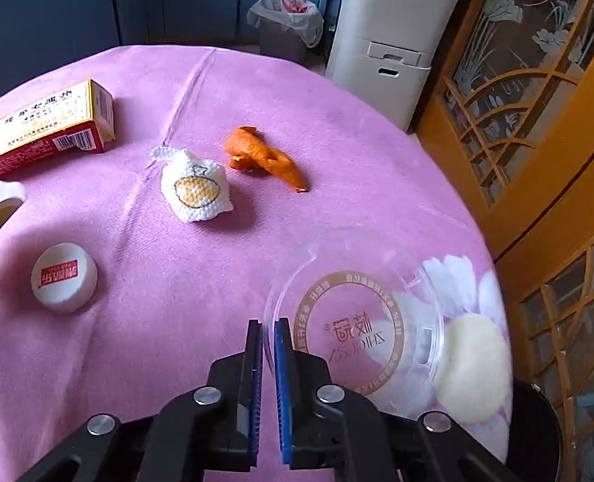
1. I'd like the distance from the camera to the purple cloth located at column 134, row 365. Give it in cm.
14 centimeters
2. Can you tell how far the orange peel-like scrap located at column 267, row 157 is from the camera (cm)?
20 centimeters
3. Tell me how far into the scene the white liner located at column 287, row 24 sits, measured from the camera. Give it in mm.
1163 millimeters
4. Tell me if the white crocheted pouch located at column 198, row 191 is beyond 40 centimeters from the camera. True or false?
false
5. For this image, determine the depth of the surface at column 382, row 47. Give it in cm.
91 centimeters
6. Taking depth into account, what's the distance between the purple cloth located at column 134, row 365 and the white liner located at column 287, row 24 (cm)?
138 centimeters
